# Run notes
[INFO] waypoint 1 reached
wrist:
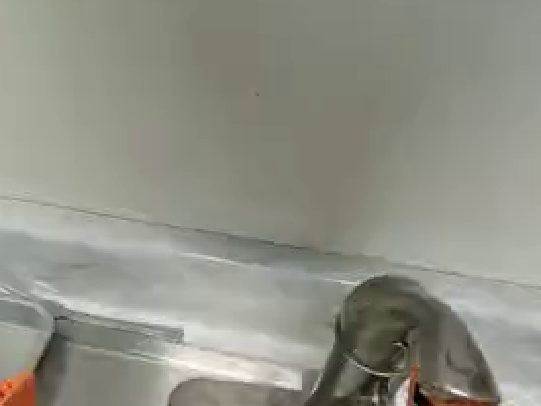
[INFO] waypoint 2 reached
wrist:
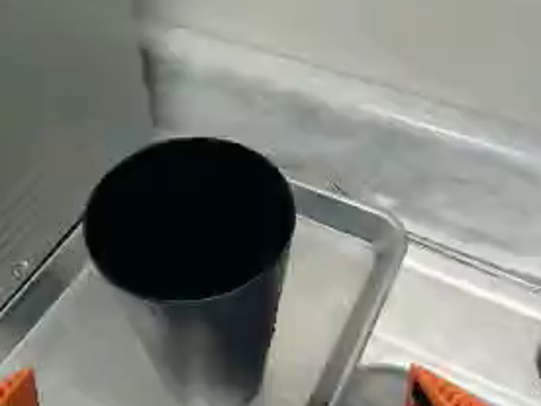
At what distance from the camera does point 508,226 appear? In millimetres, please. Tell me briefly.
The depth is 378 mm.

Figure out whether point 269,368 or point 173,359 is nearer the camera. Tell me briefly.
Point 173,359 is nearer the lens.

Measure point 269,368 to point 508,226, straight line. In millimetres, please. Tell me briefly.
Estimated: 212 mm.

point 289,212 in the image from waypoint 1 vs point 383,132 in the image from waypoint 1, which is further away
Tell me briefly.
Looks like point 289,212 in the image from waypoint 1.

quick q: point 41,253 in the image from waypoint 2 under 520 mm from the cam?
Yes.

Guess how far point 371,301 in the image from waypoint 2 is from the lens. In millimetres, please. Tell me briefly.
It's 357 mm away.

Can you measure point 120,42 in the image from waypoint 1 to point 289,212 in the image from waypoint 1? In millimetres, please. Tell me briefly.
My estimate is 157 mm.

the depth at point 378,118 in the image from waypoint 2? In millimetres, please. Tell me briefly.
Somewhere near 373 mm.

